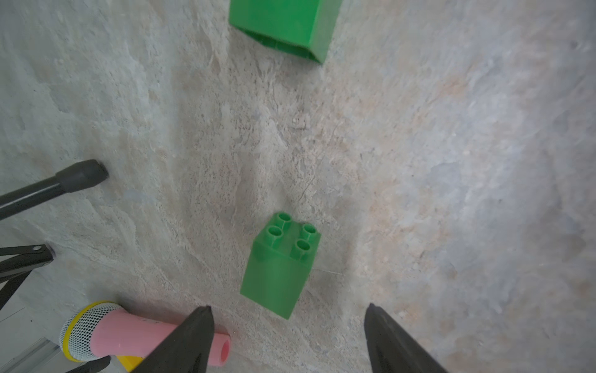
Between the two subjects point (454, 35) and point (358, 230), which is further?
point (358, 230)

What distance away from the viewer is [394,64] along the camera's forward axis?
0.087 meters

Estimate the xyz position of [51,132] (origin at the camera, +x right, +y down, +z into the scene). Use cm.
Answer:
(-19.5, -5.0, 17.0)

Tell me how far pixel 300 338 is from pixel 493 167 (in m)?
0.157

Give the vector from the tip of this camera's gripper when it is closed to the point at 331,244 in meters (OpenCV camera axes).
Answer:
(0.025, -0.023, 0.031)

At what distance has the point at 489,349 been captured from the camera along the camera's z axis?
4.64 inches

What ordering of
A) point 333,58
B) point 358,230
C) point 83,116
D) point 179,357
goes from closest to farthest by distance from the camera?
point 179,357, point 333,58, point 358,230, point 83,116

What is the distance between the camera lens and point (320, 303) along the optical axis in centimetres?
14.4

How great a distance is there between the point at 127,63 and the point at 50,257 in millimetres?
241

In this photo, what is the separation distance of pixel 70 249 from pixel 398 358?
0.317 m

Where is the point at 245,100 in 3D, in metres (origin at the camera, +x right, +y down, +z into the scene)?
(-0.024, -0.048, 0.112)

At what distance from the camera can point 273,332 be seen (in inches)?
6.66

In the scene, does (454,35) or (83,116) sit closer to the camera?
(454,35)

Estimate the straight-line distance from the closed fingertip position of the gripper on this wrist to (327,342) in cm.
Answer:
8.2

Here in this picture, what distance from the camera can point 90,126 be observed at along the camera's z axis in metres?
0.155

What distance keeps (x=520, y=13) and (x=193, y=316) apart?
0.159 metres

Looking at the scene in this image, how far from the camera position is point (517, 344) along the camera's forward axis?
0.112 m

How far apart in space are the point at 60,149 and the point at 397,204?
0.260 m

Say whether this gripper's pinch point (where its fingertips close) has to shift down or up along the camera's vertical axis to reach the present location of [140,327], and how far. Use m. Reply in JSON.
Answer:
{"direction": "down", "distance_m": 0.064}

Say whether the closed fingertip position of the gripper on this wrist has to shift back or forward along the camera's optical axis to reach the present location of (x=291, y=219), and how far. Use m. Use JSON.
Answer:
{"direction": "forward", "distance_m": 0.030}

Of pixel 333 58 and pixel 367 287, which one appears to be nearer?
pixel 333 58

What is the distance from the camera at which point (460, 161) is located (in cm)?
9.2

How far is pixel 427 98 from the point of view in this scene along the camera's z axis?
0.088m

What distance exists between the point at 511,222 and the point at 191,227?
0.614 ft

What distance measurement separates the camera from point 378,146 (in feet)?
0.328

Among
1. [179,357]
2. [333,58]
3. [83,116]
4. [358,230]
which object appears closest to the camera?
[179,357]

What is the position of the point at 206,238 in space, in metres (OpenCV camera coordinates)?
(-0.062, 0.030, 0.156)
